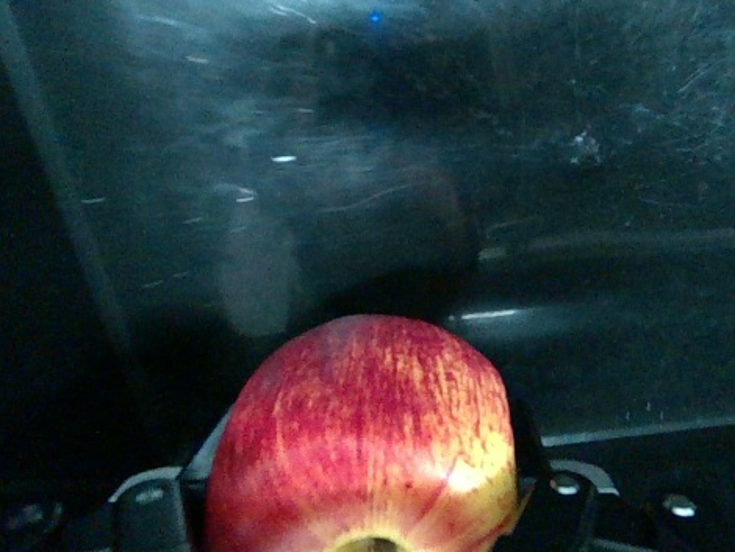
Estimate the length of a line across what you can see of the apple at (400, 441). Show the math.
Physical span ≈ 6.1 cm
Edge pixels: (221, 441), (512, 441)
Span in pixels = 512 - 221 = 291 px
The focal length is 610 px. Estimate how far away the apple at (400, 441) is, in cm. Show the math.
Depth = focal length × physical span / span in pixels = 610 × 6.1 / 291 = 12.8 cm
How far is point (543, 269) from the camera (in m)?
0.182
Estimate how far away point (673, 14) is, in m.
0.154
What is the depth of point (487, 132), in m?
0.165
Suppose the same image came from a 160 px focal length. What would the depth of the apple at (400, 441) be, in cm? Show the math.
Depth = focal length × physical span / span in pixels = 160 × 6.1 / 291 = 3.4 cm
